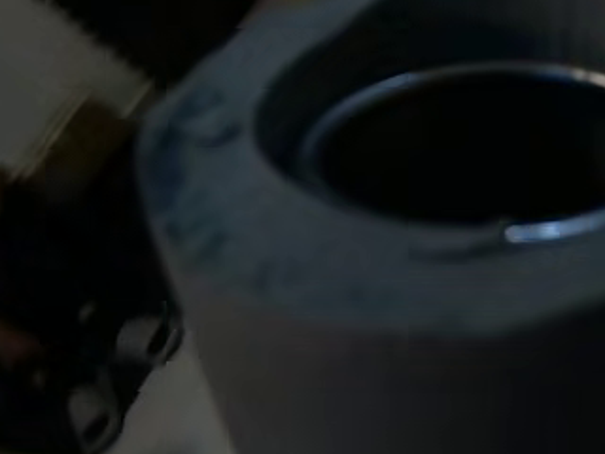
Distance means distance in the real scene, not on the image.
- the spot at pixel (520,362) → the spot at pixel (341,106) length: 5cm
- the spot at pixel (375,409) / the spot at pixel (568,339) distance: 2cm
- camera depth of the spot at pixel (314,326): 6cm
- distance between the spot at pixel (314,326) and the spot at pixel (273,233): 2cm
